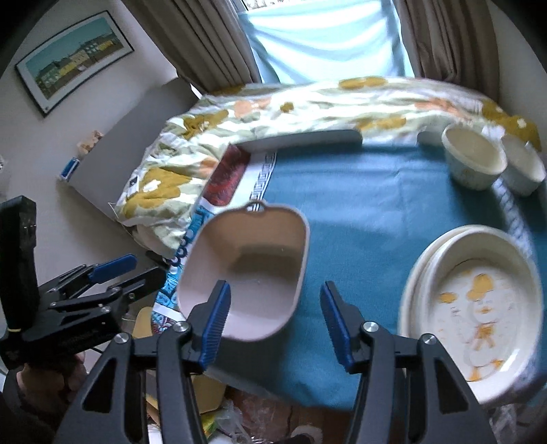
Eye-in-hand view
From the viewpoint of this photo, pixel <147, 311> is seventy-three centimetres away.
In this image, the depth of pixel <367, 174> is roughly twenty-nine centimetres.
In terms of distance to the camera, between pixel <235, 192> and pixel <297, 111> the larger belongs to pixel <297, 111>.
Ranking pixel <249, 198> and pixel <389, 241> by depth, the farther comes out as pixel <249, 198>.
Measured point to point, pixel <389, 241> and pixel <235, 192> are twenty-eight centimetres apart.
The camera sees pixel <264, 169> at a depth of thirty-nine centimetres.
